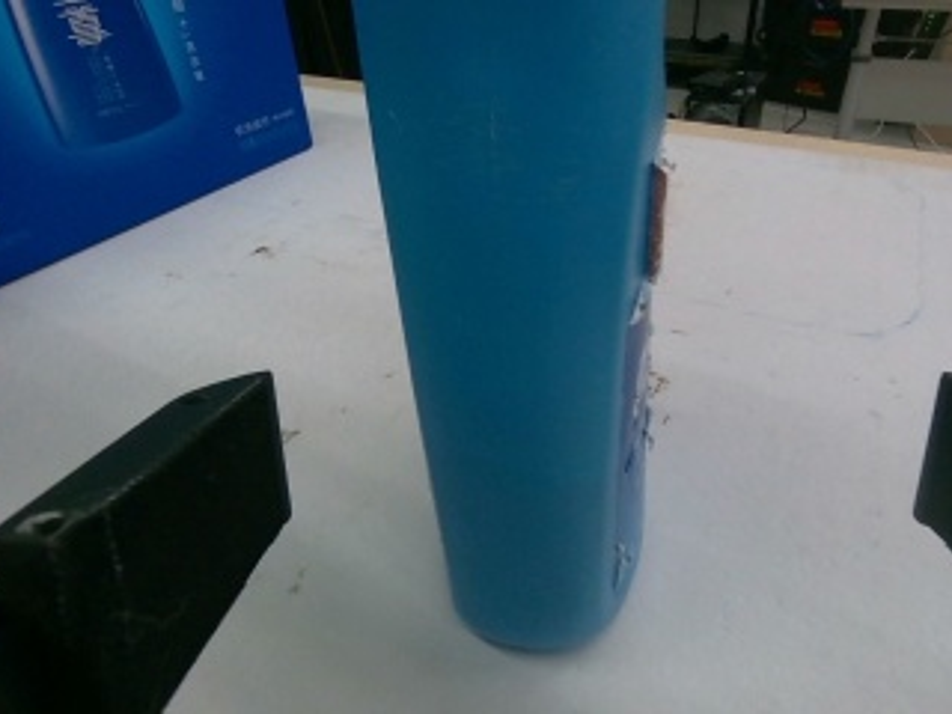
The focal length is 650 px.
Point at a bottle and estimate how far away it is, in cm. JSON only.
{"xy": [87, 37], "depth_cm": 30.4}
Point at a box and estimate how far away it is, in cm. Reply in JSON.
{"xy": [102, 105], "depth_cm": 31.9}
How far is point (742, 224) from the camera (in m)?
0.33
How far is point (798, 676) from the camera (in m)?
0.15
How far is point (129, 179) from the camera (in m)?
0.34
